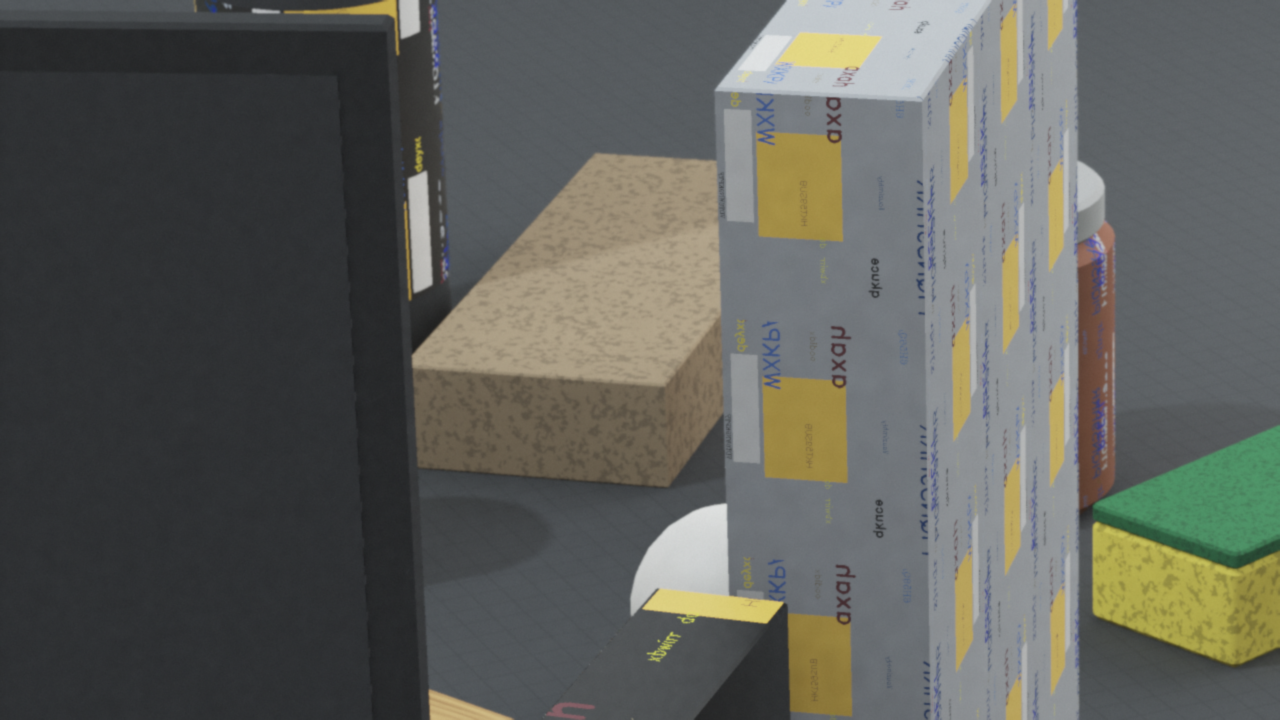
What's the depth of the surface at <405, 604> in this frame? 3.1 feet
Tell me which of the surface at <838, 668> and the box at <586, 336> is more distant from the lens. the box at <586, 336>
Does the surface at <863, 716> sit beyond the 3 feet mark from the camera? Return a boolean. true
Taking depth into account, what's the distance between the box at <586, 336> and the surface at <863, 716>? 1.7 feet
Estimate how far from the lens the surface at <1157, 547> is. 5.6 feet
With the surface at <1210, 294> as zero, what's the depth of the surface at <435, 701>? -1.5 feet
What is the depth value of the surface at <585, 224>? 6.6 feet
